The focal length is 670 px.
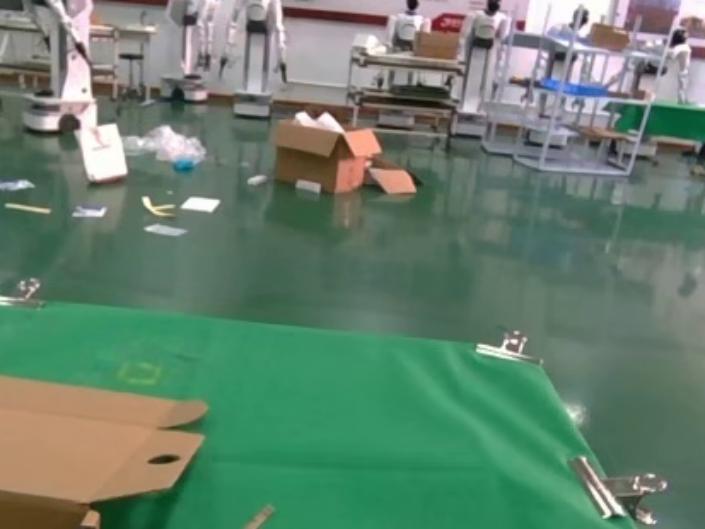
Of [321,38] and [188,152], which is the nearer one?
[188,152]

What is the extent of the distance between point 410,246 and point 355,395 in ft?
9.580

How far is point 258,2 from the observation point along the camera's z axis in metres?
5.733

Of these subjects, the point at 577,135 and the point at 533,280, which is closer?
the point at 533,280

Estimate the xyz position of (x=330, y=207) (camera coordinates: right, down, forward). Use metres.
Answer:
(-0.139, -0.346, 4.056)

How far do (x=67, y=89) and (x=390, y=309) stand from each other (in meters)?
3.399

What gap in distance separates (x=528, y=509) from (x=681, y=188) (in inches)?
214.42

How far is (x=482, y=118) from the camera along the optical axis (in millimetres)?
5898

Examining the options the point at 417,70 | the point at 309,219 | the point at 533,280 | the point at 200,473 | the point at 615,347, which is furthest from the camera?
the point at 417,70

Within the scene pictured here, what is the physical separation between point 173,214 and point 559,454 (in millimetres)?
3275

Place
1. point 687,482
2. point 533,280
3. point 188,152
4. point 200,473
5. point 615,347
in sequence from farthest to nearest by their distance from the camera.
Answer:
point 188,152 > point 533,280 > point 615,347 > point 687,482 > point 200,473

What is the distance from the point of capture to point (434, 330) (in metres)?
2.647

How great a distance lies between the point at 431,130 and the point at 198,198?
282.5 cm

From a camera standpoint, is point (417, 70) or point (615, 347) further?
point (417, 70)

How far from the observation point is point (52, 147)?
4618 mm

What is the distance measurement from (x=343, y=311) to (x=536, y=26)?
422.6 cm

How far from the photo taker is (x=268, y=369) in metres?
0.695

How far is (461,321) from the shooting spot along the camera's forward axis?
274.7cm

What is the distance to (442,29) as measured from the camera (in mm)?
5957

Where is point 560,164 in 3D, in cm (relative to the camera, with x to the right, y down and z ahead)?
(166.2, -80.4, 551.2)

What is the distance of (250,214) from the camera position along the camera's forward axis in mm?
3777

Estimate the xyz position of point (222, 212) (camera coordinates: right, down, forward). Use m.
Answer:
(-0.738, -0.296, 3.757)

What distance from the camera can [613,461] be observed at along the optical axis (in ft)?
6.221
